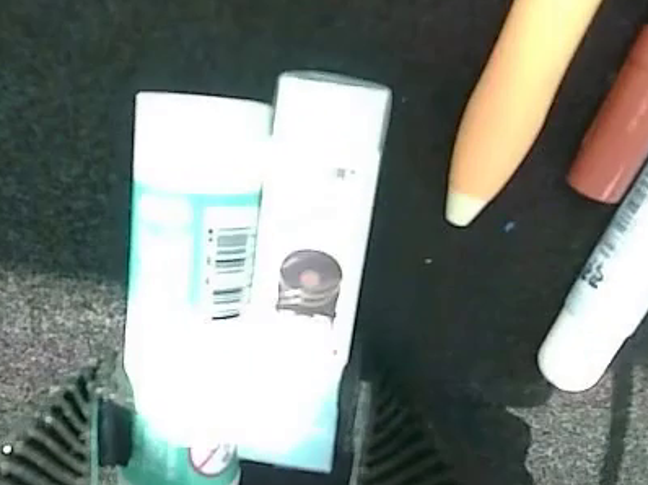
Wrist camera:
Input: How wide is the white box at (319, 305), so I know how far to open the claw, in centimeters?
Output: Close to 1.6 cm.
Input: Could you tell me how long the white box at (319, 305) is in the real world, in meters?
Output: It's about 0.064 m long.
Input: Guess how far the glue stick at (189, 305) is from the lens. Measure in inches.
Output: Estimated at 4.5 in.
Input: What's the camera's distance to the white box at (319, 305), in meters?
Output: Maybe 0.116 m.
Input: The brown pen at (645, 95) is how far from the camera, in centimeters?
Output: Estimated at 10.7 cm.
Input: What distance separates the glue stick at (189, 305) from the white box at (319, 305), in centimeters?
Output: Approximately 2.0 cm.
